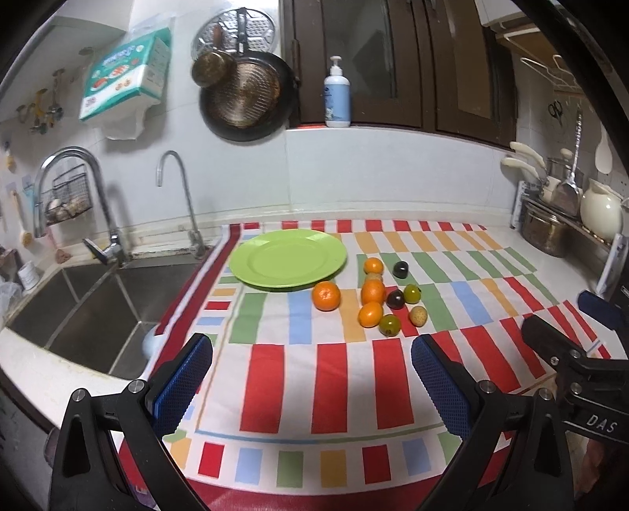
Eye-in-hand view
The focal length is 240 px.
How do the surface at (331, 457) and the surface at (318, 216) compare, which is closer to the camera?
[a] the surface at (318, 216) [b] the surface at (331, 457)
=> [b] the surface at (331, 457)
Let me know the depth of the surface at (151, 212).
[a] 298 mm [b] 1081 mm [c] 568 mm
=> [c] 568 mm
I need to know which is nearer the camera, the surface at (182, 256) or the surface at (382, 428).
[a] the surface at (182, 256) [b] the surface at (382, 428)
=> [b] the surface at (382, 428)
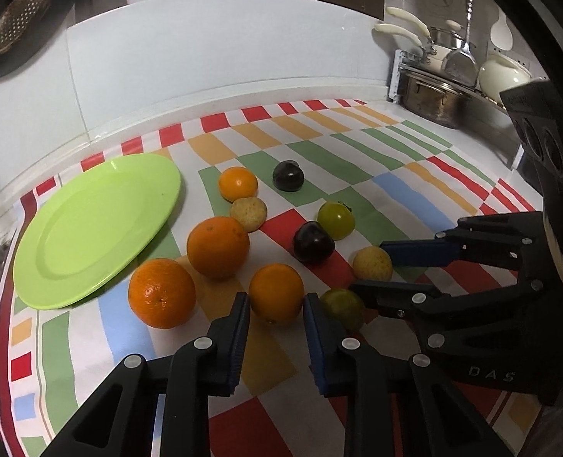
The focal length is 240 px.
How do the surface at (469, 326) and the surface at (76, 226) compare, which is closer to the camera?
[a] the surface at (469, 326) [b] the surface at (76, 226)
=> [a] the surface at (469, 326)
Let me know the depth of the surface at (440, 248).
[a] 123 mm [b] 37 mm [c] 67 mm
=> [a] 123 mm
I need to know which is nearer the camera, the surface at (222, 238) or the surface at (297, 205).
[a] the surface at (297, 205) [b] the surface at (222, 238)
=> [b] the surface at (222, 238)
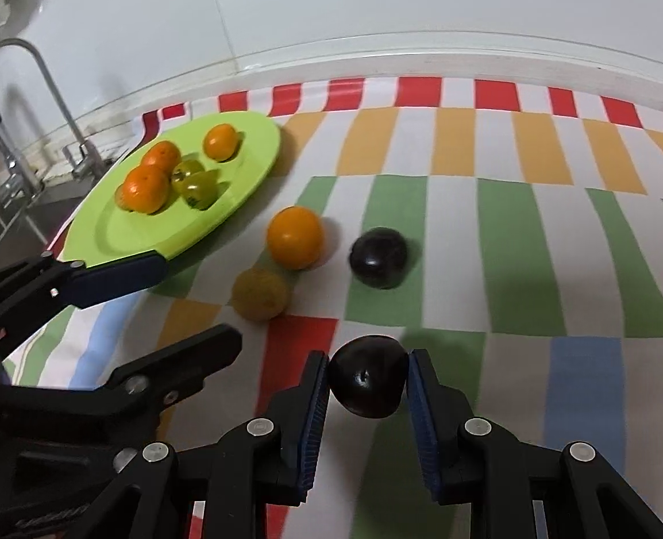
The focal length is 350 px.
How do the surface at (479, 108) and the surface at (650, 310) compare, which is closer to the camera?
[a] the surface at (650, 310) [b] the surface at (479, 108)
=> [a] the surface at (650, 310)
Let me know the depth of the surface at (139, 118).
[a] 407 mm [b] 218 mm
=> [a] 407 mm
I need to know which is nearer the camera, the surface at (538, 354) or the surface at (185, 461).
[a] the surface at (538, 354) [b] the surface at (185, 461)
=> [b] the surface at (185, 461)
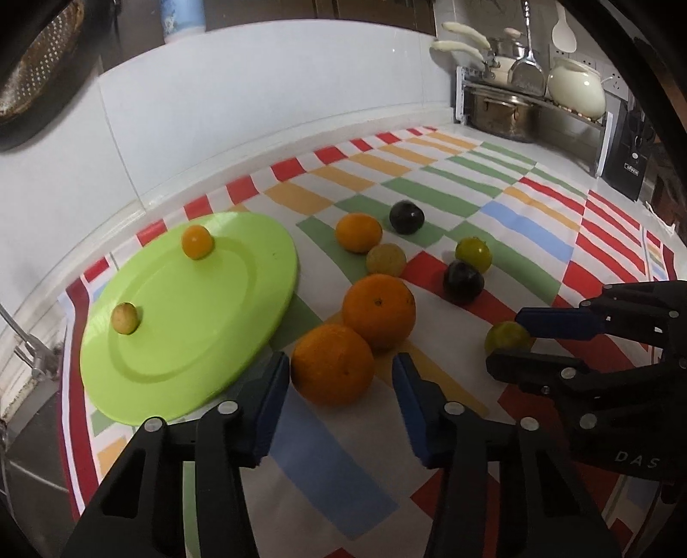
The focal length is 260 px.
How do the surface at (456, 89) and the surface at (378, 274) compare, which is closer to the camera?
[a] the surface at (378, 274) [b] the surface at (456, 89)
=> [a] the surface at (378, 274)
Let me know the depth of the surface at (381, 485).
[a] 30 mm [b] 97 mm [c] 174 mm [d] 54 mm
=> [b] 97 mm
I need to know which is nearer the camera, the surface at (531, 229) or the surface at (156, 195).
[a] the surface at (531, 229) [b] the surface at (156, 195)
=> [a] the surface at (531, 229)
